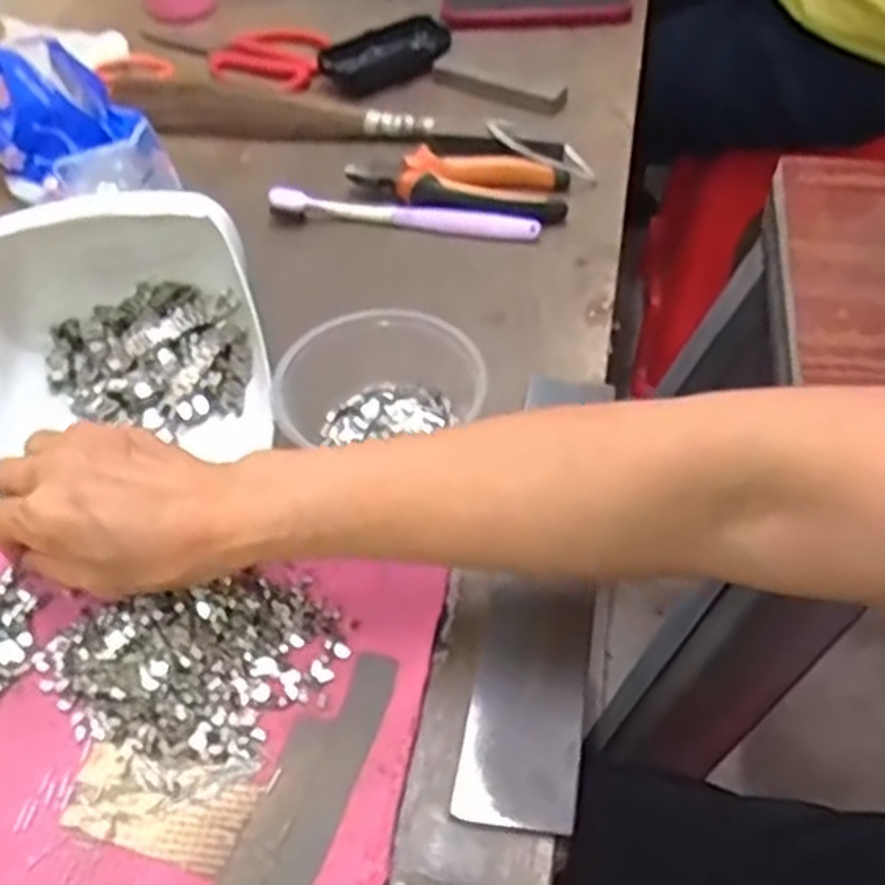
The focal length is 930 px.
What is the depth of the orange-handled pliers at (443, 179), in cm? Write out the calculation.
Opposite edges: (344, 171), (568, 204)
Real size across the line of sight ≈ 15.8 cm
Apparent size = √((568 − 344)² + (204 − 171)²) = 226 px
Distance = focal length × real size ÷ apparent size = 930 × 15.8 ÷ 226 = 65.0 cm
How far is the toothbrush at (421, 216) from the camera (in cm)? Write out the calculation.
Opposite edges: (267, 198), (541, 234)
Real size across the line of sight ≈ 18.9 cm
Apparent size = √((541 − 267)² + (234 − 198)²) = 276 px
Distance = focal length × real size ÷ apparent size = 930 × 18.9 ÷ 276 = 63.7 cm
